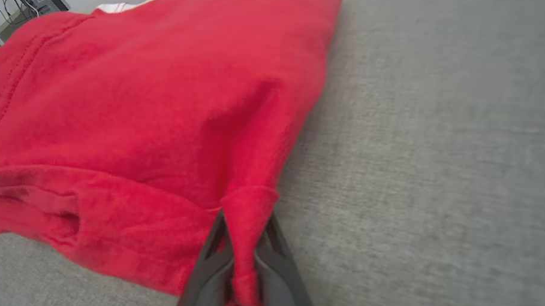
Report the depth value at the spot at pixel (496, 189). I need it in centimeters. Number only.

9.8

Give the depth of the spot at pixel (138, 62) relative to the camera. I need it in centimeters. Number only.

10.8

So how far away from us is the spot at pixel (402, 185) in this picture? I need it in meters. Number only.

0.107

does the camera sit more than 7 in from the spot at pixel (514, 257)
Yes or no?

no

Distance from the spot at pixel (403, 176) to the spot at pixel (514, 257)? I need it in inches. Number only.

1.5

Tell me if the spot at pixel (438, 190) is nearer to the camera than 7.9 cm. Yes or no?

no

